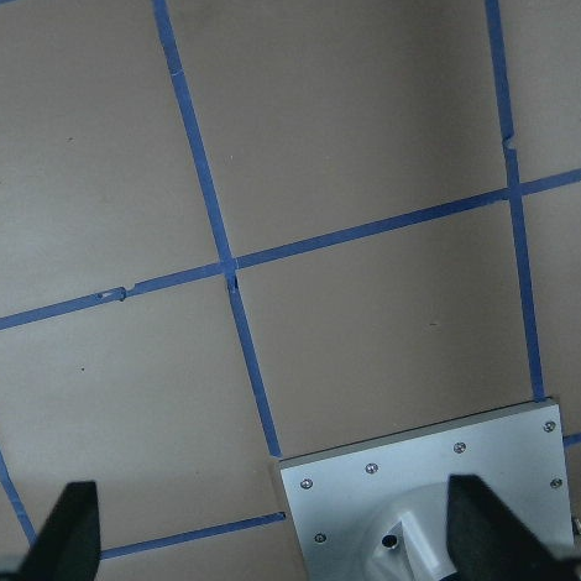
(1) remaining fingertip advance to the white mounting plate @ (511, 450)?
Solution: 0.343 m.
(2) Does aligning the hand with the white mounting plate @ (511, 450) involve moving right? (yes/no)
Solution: Yes.
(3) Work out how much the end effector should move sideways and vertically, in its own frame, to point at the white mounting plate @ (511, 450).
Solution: Right 0.242 m, then down 0.130 m.
